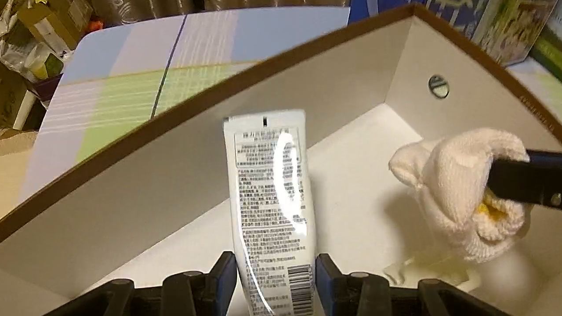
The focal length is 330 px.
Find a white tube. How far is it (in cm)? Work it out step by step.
Location: (266, 152)
Edge pixels: (233, 235), (314, 227)
Apparent span = √((314 - 233)² + (235 - 227)²) = 81 px
Real span ≈ 3.9 cm
Distance = focal length × real span / apparent span = 330 × 3.9 / 81 = 15.9 cm
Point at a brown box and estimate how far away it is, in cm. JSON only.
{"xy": [56, 21], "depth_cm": 60.9}
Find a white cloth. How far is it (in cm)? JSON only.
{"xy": [447, 172], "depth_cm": 12.6}
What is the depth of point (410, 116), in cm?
28.6
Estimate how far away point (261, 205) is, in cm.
15.6
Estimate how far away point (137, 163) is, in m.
0.160
